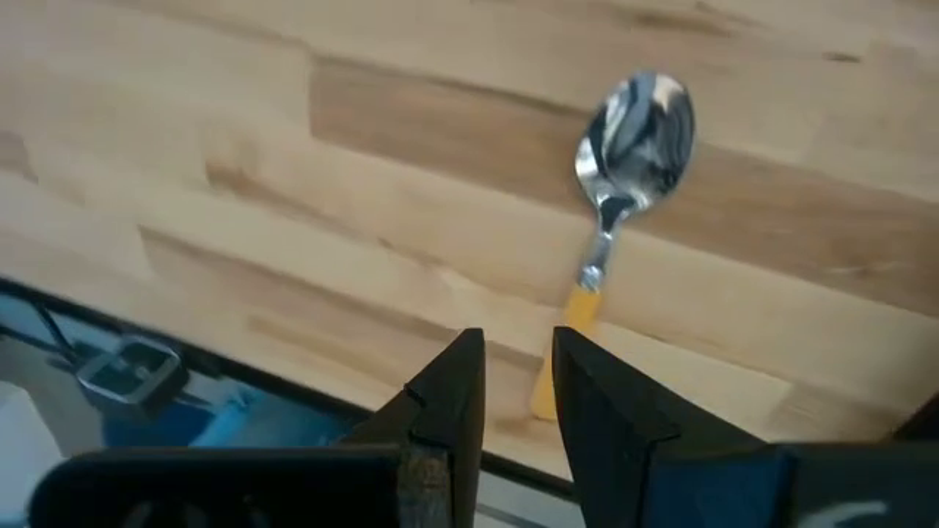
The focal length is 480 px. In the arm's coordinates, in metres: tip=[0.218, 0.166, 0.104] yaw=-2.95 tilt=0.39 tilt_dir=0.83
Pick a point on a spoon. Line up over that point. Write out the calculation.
Spoon: pixel (634, 148)
Where the gripper would land: (585, 173)
Gap right in the picture: about 0.017 m
Gap up in the picture: about 0.013 m
Picture right, in the arm's axes = (cos(yaw), sin(yaw)) = (cos(-2.95), sin(-2.95)) = (-0.982, -0.190)
Picture up, in the arm's axes = (-sin(yaw), cos(yaw)) = (0.190, -0.982)
Move = gap right * picture right + gap up * picture up = 0.017 * (-0.982, -0.190) + 0.013 * (0.190, -0.982) = (-0.014, -0.016) m
New position = tip + move = (0.218, 0.166) + (-0.014, -0.016) = (0.204, 0.150) m
Length of the move = sqrt((-0.014)^2 + (-0.016)^2) = 0.021 m
Lined up to begin with (within 0.02 m)? 0.021 >= 0.02, so no
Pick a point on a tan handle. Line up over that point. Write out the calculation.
Tan handle: pixel (584, 299)
Where the gripper would land: (585, 173)
Gap right in the picture: about 0.007 m
Gap up in the picture: about -0.064 m
Picture right, in the arm's axes = (cos(yaw), sin(yaw)) = (cos(-2.95), sin(-2.95)) = (-0.982, -0.190)
Picture up, in the arm's axes = (-sin(yaw), cos(yaw)) = (0.190, -0.982)
Move = gap right * picture right + gap up * picture up = 0.007 * (-0.982, -0.190) + (-0.064) * (0.190, -0.982) = (-0.019, 0.062) m
New position = tip + move = (0.218, 0.166) + (-0.019, 0.062) = (0.199, 0.228) m
Length of the move = sqrt((-0.019)^2 + 0.062^2) = 0.065 m
Lined up to begin with (within 0.02 m)? 0.065 >= 0.02, so no
